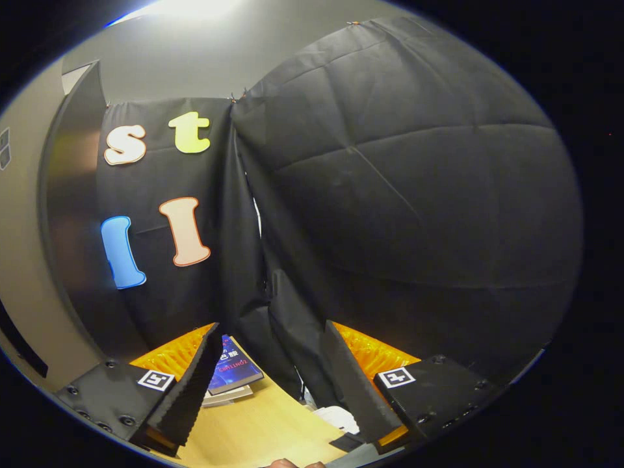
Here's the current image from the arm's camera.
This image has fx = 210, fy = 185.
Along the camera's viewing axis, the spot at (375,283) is 55.3 centimetres out.
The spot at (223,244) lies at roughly 88.0 centimetres from the camera.
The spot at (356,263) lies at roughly 58.4 centimetres from the camera.
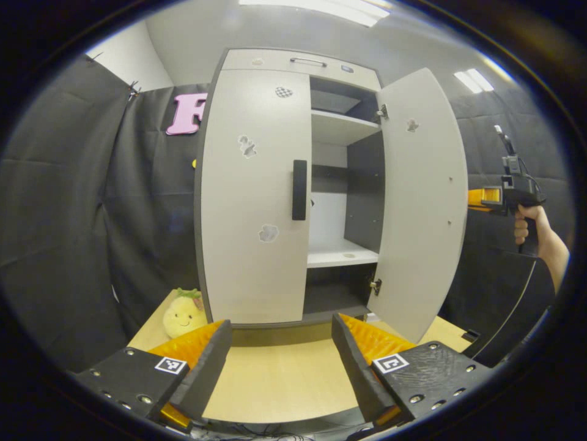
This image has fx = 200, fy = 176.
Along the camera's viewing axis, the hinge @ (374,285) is 58.6 centimetres out.
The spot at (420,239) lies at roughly 40.8 centimetres from the camera.
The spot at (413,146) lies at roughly 39.6 centimetres from the camera.
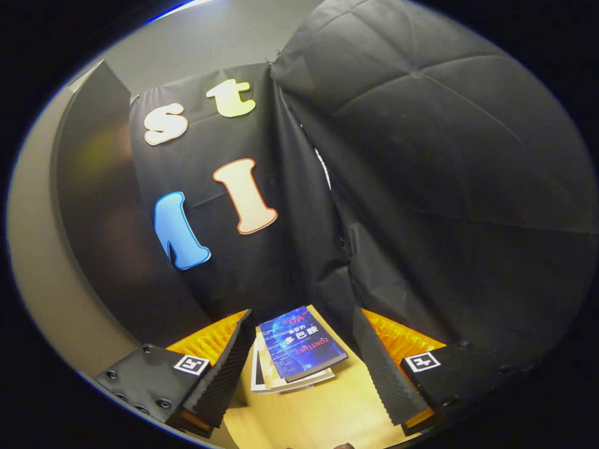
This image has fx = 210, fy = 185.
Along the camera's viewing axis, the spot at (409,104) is 30.3 centimetres out.
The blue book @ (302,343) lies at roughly 43.7 centimetres from the camera.
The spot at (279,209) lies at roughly 81.5 centimetres from the camera.
